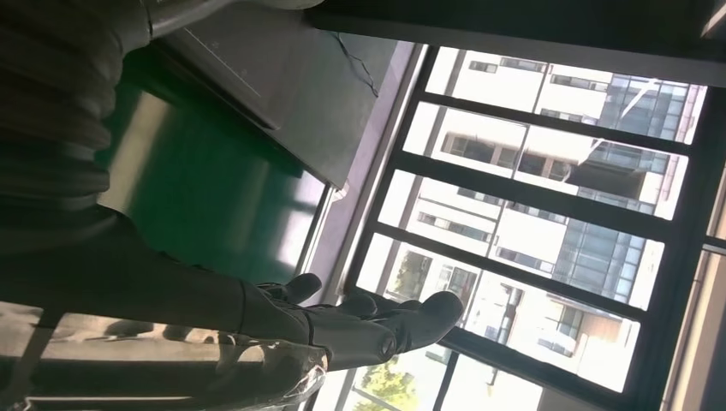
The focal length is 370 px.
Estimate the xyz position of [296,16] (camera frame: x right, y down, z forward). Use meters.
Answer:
(-0.080, -0.240, 0.453)

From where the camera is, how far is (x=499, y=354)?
1831 millimetres

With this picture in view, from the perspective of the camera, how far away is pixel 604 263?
1.794 meters

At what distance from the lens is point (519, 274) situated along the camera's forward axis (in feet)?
6.240

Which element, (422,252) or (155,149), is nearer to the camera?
(155,149)

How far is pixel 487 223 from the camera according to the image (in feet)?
6.616

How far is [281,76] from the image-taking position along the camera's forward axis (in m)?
0.461

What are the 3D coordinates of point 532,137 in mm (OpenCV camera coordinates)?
(952, -408, 2051)

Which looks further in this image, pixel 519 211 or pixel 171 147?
pixel 519 211

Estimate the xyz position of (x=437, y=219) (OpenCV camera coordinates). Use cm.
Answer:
(43.3, 5.2, 210.1)

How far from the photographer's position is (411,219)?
214.9 cm

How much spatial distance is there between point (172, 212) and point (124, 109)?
0.136 metres

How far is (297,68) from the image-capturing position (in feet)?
1.582

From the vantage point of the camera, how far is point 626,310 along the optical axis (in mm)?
1721

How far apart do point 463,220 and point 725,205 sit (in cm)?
117.6

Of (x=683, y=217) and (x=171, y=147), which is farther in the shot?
(x=683, y=217)

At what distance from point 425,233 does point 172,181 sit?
1.783 meters

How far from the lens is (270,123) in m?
0.476

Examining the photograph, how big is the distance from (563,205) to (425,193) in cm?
72.5

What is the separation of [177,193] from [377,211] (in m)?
1.805

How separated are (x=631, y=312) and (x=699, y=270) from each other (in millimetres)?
344
